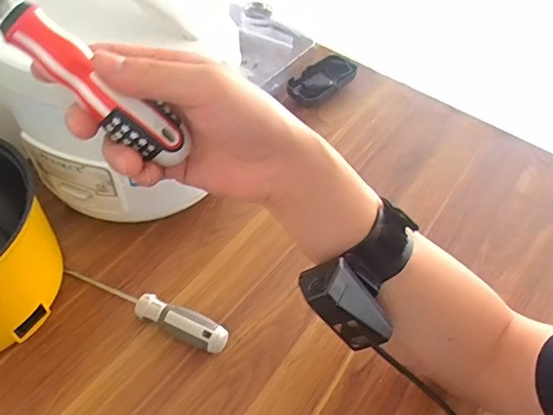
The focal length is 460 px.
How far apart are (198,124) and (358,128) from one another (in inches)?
15.55

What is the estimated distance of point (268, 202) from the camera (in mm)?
296

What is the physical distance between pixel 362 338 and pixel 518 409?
13.1cm

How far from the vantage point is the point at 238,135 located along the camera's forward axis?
26.1 cm

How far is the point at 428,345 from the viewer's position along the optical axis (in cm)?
33.6

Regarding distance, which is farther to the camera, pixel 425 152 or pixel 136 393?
pixel 425 152

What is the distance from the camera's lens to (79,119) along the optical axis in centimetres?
25.8

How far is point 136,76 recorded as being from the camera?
0.797 ft

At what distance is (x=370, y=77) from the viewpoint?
70.9 cm

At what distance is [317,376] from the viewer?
39.8 cm

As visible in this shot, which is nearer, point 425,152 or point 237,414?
point 237,414

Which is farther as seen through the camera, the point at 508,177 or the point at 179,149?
the point at 508,177

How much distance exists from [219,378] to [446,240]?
29.1 cm

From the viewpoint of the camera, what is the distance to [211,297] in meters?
0.444

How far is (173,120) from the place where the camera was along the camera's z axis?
274 millimetres

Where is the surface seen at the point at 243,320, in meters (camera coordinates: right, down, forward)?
(-0.031, 0.107, 0.432)

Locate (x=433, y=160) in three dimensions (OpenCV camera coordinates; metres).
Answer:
(0.203, -0.060, 0.586)

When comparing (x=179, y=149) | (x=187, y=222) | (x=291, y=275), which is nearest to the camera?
(x=179, y=149)

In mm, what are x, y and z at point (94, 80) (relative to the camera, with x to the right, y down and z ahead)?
(-99, -69, 247)

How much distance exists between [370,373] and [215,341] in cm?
13.9

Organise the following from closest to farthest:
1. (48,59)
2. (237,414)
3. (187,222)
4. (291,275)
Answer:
(48,59), (237,414), (291,275), (187,222)

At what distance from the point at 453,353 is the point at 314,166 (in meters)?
0.176

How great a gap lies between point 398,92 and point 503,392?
0.456m
